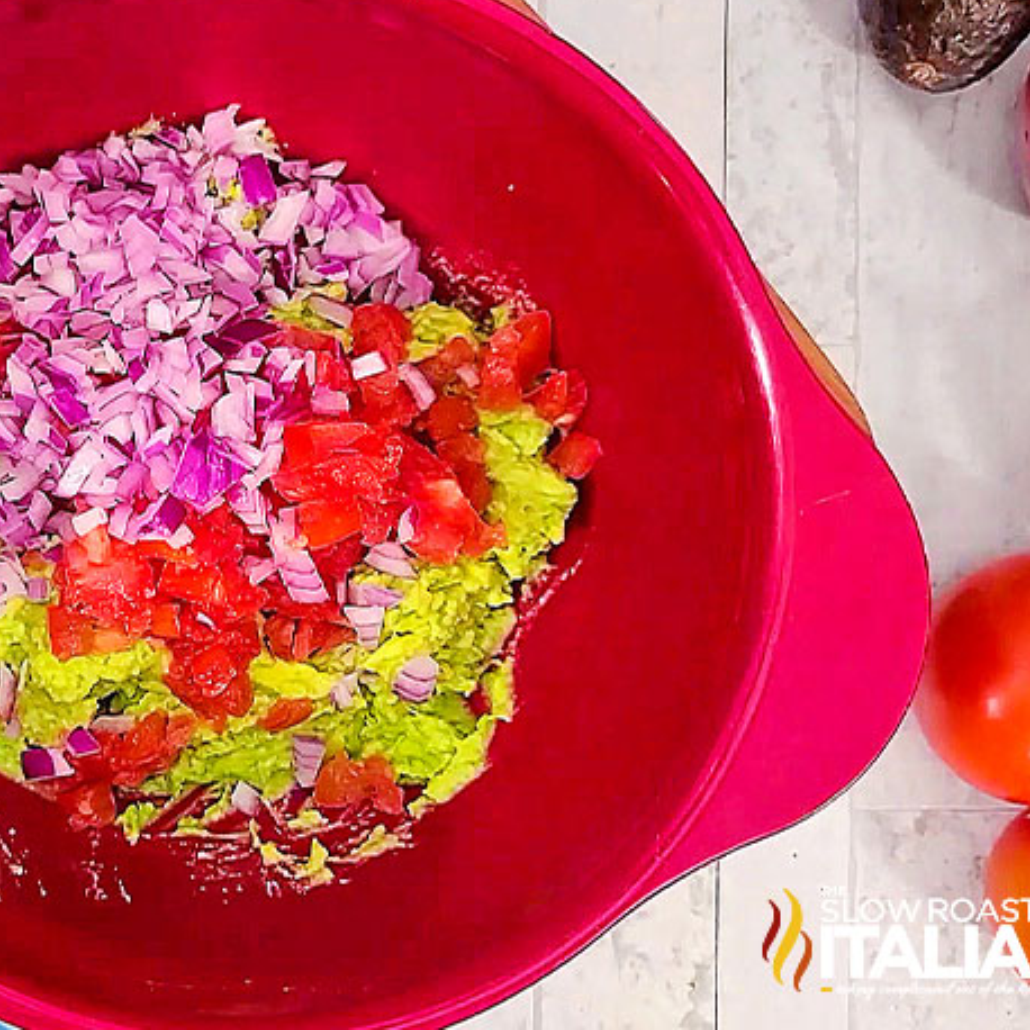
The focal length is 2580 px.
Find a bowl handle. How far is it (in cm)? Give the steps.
Location: (824, 633)
Edges: (774, 830), (864, 435)
Span in the image = sqrt((864 - 774)^2 + (830 - 435)^2) = 405 px
Physical span ≈ 8.1 cm
Distance from the camera = focal length * physical span / span in the image = 2580 * 8.1 / 405 = 51.6 cm
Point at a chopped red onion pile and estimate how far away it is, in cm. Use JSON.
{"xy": [131, 345], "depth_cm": 55.3}
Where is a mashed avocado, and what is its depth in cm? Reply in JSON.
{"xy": [347, 673], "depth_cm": 56.4}
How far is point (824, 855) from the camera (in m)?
0.644
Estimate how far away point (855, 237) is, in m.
0.637
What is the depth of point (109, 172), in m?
0.564
